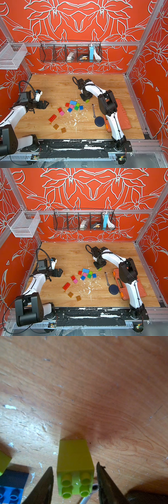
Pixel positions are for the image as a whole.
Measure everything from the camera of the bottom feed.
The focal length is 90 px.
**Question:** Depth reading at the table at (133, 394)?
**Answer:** 9.6 cm from the camera.

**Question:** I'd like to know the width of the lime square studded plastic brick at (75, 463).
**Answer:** 3.2 cm or so.

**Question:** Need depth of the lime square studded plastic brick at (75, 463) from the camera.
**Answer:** 8.4 cm, roughly.

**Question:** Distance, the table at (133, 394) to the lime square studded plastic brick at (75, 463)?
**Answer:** The distance is about 8.5 cm.

